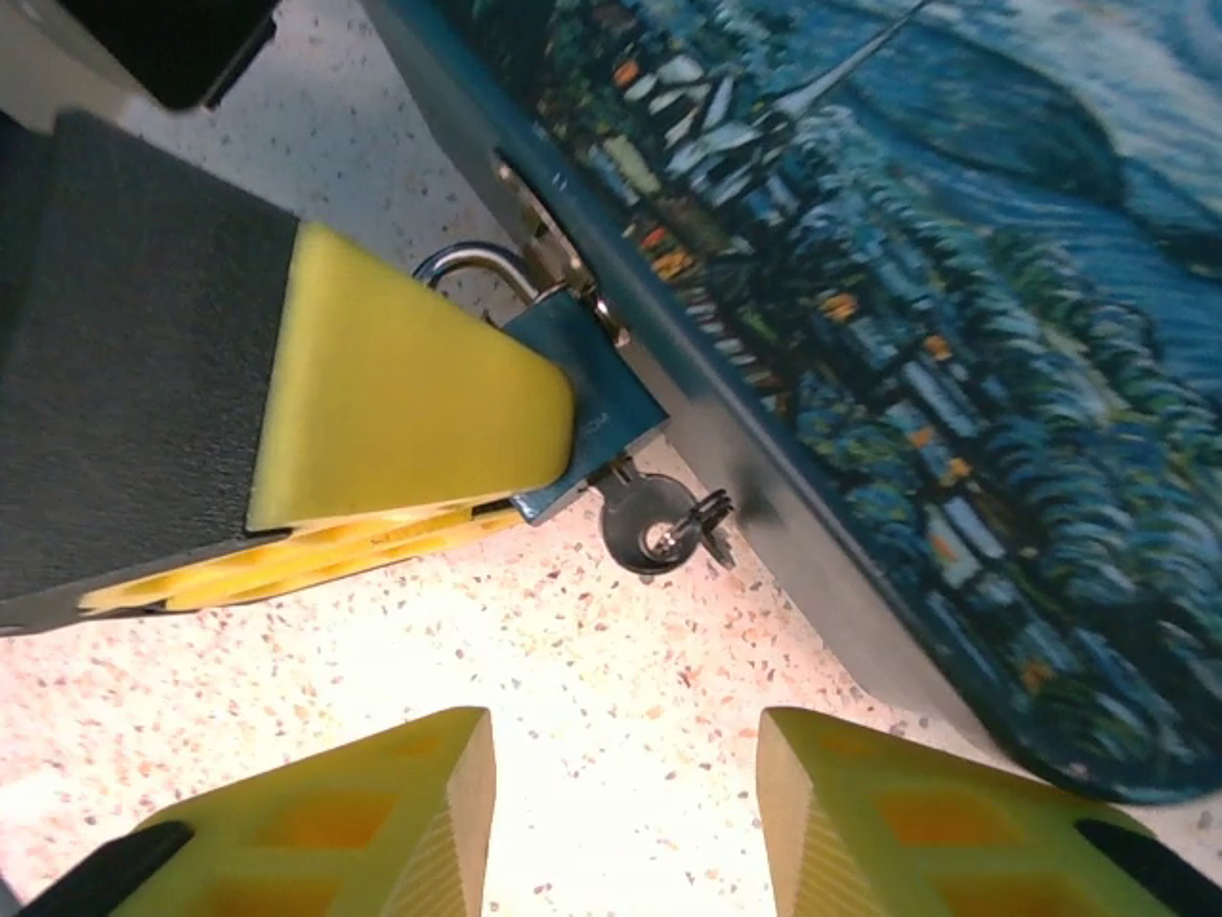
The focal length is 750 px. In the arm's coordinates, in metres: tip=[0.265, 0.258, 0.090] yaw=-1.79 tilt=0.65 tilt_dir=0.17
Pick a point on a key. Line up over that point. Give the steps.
Key: pixel (659, 526)
Where the gripper would land: (720, 666)
Error right in the image: about 0.003 m
Error up in the image: about 0.028 m
Image right, in the arm's axes = (cos(yaw), sin(yaw)) = (cos(-1.79), sin(-1.79)) = (-0.217, -0.976)
Image up, in the arm's axes = (-sin(yaw), cos(yaw)) = (0.976, -0.217)
Move = error right * image right + error up * image up = 0.003 * (-0.217, -0.976) + 0.028 * (0.976, -0.217) = (0.027, -0.009) m
Target = tip + move = (0.265, 0.258) + (0.027, -0.009) = (0.292, 0.249) m
Length of the move = sqrt(0.027^2 + (-0.009)^2) = 0.028 m
Lined up before the move (within 0.02 m)? 0.028 >= 0.02, so no
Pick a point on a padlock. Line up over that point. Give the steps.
Padlock: pixel (589, 405)
Where the gripper would land: (720, 666)
Error right in the image: about -0.005 m
Error up in the image: about 0.044 m
Image right, in the arm's axes = (cos(yaw), sin(yaw)) = (cos(-1.79), sin(-1.79)) = (-0.217, -0.976)
Image up, in the arm's axes = (-sin(yaw), cos(yaw)) = (0.976, -0.217)
Move = error right * image right + error up * image up = -0.005 * (-0.217, -0.976) + 0.044 * (0.976, -0.217) = (0.044, -0.005) m
Target = tip + move = (0.265, 0.258) + (0.044, -0.005) = (0.309, 0.253) m
Length of the move = sqrt(0.044^2 + (-0.005)^2) = 0.044 m
Lined up before the move (within 0.02 m)? 0.044 >= 0.02, so no
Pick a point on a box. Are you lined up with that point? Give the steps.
Box: pixel (955, 287)
Where the gripper would land: (720, 666)
Error right in the image: about 0.039 m
Error up in the image: about 0.050 m
Image right, in the arm's axes = (cos(yaw), sin(yaw)) = (cos(-1.79), sin(-1.79)) = (-0.217, -0.976)
Image up, in the arm's axes = (-sin(yaw), cos(yaw)) = (0.976, -0.217)
Move = error right * image right + error up * image up = 0.039 * (-0.217, -0.976) + 0.050 * (0.976, -0.217) = (0.040, -0.049) m
Target = tip + move = (0.265, 0.258) + (0.040, -0.049) = (0.305, 0.209) m
Length of the move = sqrt(0.040^2 + (-0.049)^2) = 0.063 m
Lined up (within 0.02 m)? 0.063 >= 0.02, so no
